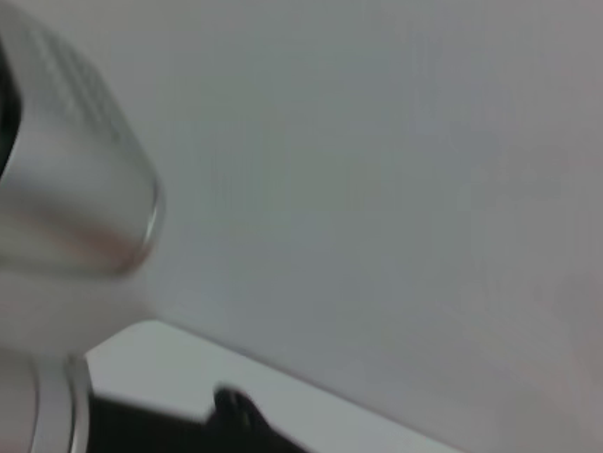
Query: Tell me the distance from the viewpoint to the spot at pixel (301, 301).
a: 25.9 centimetres
b: 41.0 centimetres
c: 102.9 centimetres
d: 65.0 centimetres
Result: d
Query: distance from camera to the spot at pixel (576, 134)?
a: 44.0 centimetres
b: 20.8 centimetres
c: 92.9 centimetres
Result: a
Query: Determine whether the spot at pixel (477, 125) is positioned at a distance of less than 23 centimetres from the camera.
a: No
b: Yes
Result: a
Query: I'd like the distance from the camera to the spot at pixel (430, 94).
a: 84.9 centimetres
b: 49.2 centimetres
Result: b
